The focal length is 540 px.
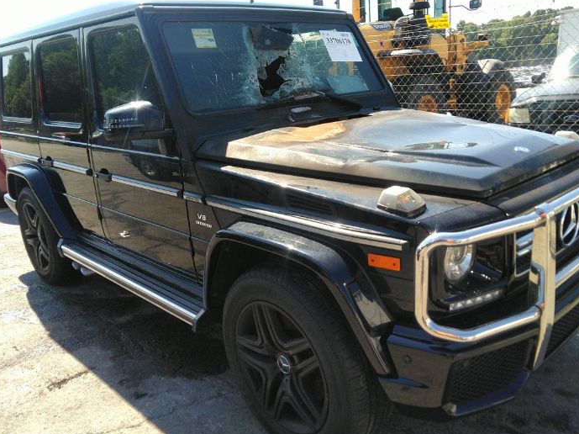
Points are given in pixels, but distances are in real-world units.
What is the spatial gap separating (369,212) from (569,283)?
1010 mm

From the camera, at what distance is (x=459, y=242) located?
172cm

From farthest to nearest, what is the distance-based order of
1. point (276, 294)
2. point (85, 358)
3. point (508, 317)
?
point (85, 358)
point (276, 294)
point (508, 317)

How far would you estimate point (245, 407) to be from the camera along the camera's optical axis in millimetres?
2908

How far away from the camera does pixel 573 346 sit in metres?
3.19

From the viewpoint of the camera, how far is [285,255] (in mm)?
2142

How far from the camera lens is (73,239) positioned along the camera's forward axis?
4.31m

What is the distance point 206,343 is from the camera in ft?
11.9

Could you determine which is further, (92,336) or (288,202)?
(92,336)

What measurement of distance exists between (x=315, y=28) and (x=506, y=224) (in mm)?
2322

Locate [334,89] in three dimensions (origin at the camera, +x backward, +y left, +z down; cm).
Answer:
(-357, -30, -84)

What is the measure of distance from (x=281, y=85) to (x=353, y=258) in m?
1.62

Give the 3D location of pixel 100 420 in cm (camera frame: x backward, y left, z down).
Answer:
(-291, 100, 108)

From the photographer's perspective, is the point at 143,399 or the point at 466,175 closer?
the point at 466,175

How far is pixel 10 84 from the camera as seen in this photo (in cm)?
490

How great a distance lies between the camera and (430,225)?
6.12ft

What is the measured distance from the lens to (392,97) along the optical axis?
387 cm

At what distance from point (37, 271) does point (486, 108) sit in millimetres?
7663

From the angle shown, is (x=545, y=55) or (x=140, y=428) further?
(x=545, y=55)

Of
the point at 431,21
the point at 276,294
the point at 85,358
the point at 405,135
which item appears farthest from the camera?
the point at 431,21

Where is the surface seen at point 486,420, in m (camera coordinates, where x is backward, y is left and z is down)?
(-2.65, -0.98, 1.01)

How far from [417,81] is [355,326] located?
7.68 metres

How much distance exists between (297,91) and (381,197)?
5.16 ft
